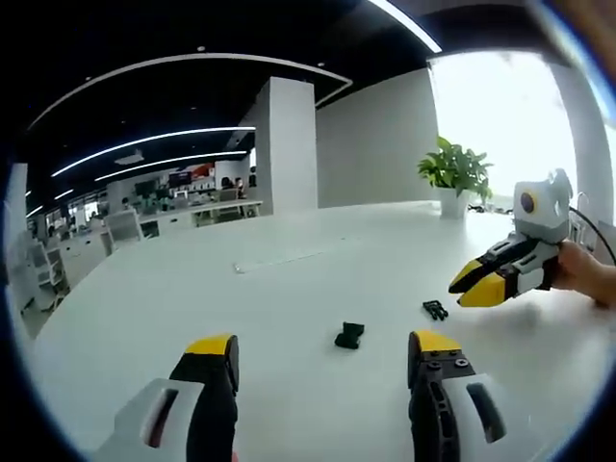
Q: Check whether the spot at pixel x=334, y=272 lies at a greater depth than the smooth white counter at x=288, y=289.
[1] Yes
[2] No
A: [1]
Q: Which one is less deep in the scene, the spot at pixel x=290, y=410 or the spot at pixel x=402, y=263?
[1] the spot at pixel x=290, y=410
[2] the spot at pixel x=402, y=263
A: [1]
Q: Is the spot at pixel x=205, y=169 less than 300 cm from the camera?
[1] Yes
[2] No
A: [2]
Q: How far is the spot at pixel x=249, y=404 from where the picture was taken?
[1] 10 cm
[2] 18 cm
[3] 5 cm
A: [1]
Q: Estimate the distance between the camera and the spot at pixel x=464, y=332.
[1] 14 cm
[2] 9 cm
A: [1]
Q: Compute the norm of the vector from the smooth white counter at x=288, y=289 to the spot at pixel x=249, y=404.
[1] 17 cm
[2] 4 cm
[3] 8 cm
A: [1]
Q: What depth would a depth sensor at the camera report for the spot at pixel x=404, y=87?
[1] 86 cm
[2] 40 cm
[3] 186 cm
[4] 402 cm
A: [3]
